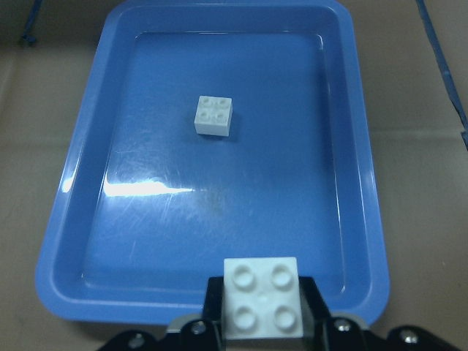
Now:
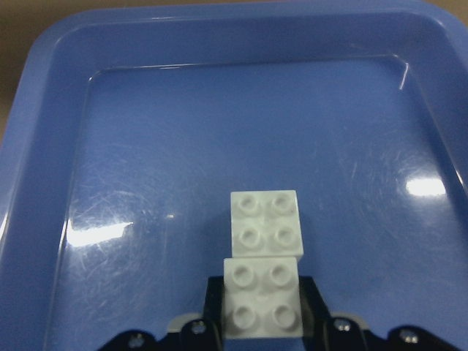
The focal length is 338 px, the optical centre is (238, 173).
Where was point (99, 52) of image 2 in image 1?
[142, 21]
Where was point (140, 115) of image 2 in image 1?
[161, 58]
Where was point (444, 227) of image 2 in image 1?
[311, 125]
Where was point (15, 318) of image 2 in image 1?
[97, 140]
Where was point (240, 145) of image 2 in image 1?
[213, 78]
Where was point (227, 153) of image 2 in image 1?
[205, 81]
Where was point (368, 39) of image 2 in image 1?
[299, 21]
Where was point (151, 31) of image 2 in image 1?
[171, 11]
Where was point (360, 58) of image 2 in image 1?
[295, 33]
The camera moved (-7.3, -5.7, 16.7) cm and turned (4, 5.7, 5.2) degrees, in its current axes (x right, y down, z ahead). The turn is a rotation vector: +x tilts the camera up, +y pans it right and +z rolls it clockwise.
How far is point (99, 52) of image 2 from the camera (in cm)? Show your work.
Same point in image 1: (142, 21)
Lens distortion: small
Corrected for the turn = (142, 21) rotated by (-4, -5.7, -5.2) degrees = (95, 55)
Parallax in x = 95 - 99 = -4 px, too small to triangulate
Depth by eye ≈ 22.0 cm
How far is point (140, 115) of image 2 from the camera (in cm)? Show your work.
Same point in image 1: (161, 58)
Lens distortion: small
Corrected for the turn = (161, 58) rotated by (-4, -5.7, -5.2) degrees = (117, 90)
Parallax in y = 90 - 115 = -25 px
Pixels from centre = 90 - 173 = -83 px
Depth = (focal length × move down - pixels from centre × move ahead) / parallax = (338 × (-5.7) - (-83) × 16.7) / (-25) = (-1926.6 - (-1386.1)) / (-25) = -540.5 / (-25) = 21.6 cm
